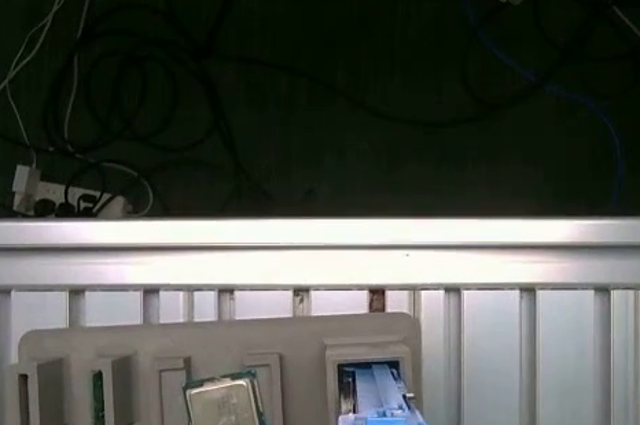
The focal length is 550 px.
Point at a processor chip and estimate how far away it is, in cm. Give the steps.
Location: (223, 405)
Opposite edges: (190, 419), (258, 407)
Apparent size = √((258 − 190)² + (419 − 407)²) = 69 px
Physical size ≈ 3.4 cm
Distance from the camera = focal length × physical size ÷ apparent size = 550 × 3.4 ÷ 69 = 27.1 cm
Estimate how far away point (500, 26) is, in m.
1.093
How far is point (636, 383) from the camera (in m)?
0.285
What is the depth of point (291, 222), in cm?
28.4
